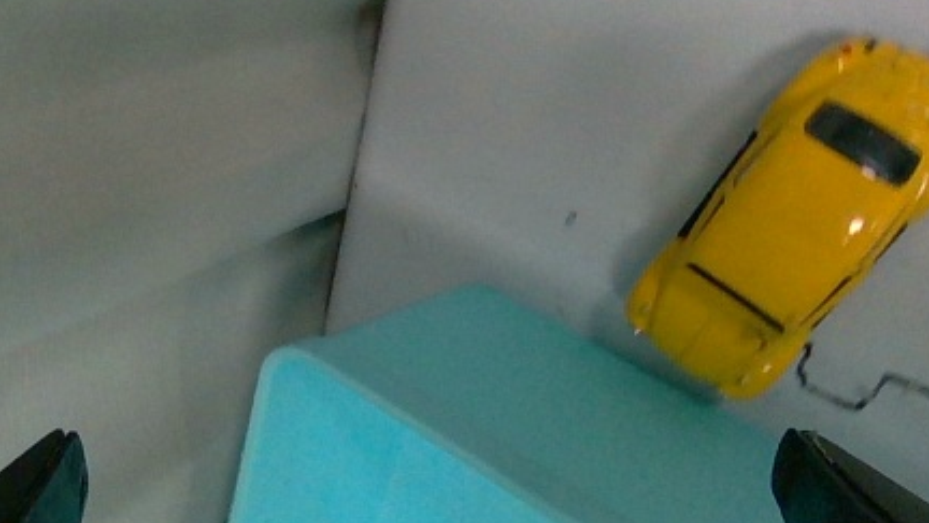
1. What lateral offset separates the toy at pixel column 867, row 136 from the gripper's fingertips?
11.6 centimetres to the right
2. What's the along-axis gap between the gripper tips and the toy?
about 11.0 centimetres
